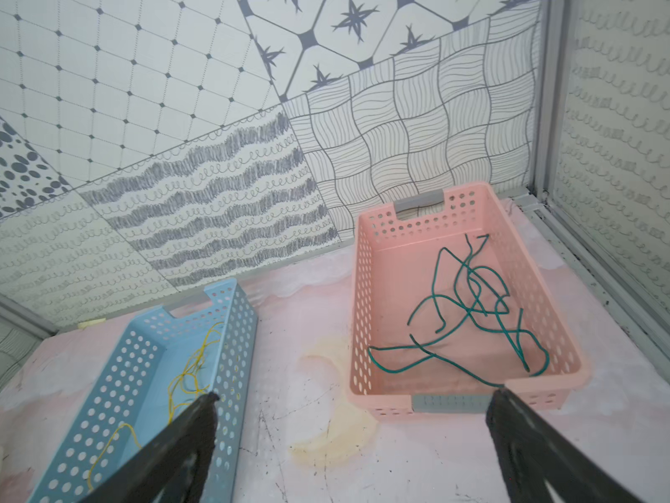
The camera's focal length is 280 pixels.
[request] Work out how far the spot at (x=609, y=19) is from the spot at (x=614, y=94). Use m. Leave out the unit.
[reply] 0.08
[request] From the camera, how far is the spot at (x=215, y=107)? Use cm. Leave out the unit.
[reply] 44
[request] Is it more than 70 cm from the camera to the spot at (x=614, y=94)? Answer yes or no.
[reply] no
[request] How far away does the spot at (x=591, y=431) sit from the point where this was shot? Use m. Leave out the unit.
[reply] 0.25
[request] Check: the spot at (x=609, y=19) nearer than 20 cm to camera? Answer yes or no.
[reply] no
